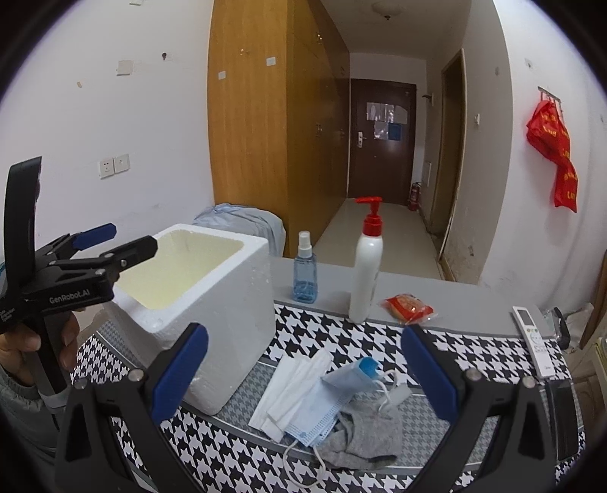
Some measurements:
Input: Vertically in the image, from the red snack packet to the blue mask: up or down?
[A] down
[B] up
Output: A
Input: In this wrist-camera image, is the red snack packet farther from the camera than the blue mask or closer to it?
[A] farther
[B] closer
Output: A
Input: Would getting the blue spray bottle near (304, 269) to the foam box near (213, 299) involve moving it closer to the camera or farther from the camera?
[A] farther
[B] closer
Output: B
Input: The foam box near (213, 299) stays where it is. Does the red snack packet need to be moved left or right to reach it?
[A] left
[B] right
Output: A
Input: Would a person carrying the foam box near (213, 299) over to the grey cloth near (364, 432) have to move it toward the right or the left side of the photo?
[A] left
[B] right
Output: B
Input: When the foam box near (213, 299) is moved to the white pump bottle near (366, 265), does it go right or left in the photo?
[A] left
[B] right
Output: B
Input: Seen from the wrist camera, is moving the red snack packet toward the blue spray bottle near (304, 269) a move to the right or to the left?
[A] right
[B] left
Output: B
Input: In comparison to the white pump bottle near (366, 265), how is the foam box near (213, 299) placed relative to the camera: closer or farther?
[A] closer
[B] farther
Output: A
